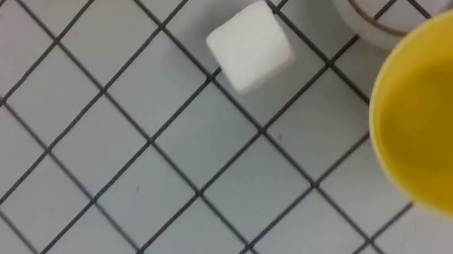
To grasp the white block, what opening width is needed?
1.4 in or so.
what is distance of the white block to the camera
Maybe 11.7 in.
